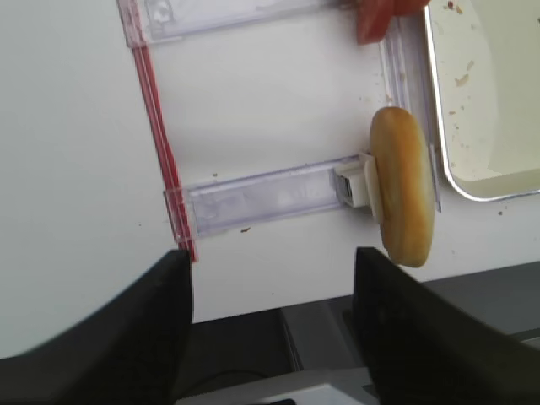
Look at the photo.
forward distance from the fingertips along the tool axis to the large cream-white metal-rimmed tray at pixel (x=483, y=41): 19 cm
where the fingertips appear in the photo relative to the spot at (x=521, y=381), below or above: above
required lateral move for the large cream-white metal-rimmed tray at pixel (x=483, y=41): right
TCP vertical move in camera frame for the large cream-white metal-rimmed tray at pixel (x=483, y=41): up
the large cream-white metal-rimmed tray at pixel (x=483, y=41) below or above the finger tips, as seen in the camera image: above
